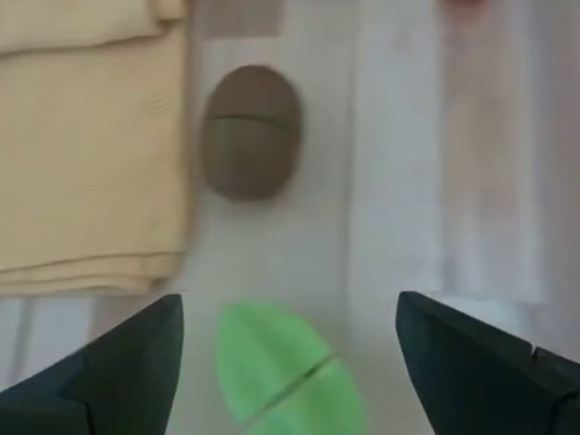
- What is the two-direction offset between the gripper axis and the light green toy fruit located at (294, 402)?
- right 0.01 meters / down 0.06 meters
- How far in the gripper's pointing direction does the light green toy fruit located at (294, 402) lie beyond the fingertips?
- about 0.04 meters
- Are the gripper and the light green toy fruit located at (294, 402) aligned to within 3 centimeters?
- no
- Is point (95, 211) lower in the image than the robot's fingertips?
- no
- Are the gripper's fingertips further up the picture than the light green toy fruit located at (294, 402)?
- yes
